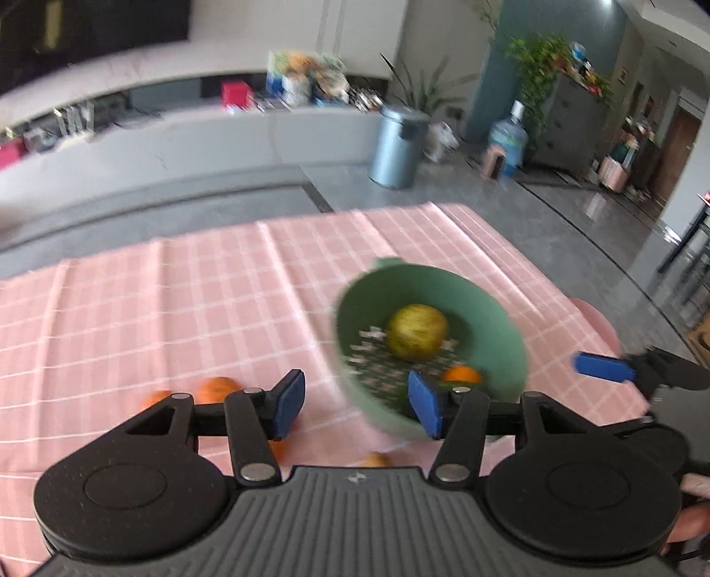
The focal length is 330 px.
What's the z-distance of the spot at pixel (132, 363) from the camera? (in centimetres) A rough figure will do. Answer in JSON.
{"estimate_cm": 29}

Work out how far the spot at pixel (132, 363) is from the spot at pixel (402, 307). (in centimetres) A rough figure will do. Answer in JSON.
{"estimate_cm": 31}

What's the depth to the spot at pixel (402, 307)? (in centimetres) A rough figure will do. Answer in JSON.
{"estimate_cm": 38}

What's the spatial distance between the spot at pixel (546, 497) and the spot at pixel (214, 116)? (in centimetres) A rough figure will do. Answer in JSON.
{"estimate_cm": 163}

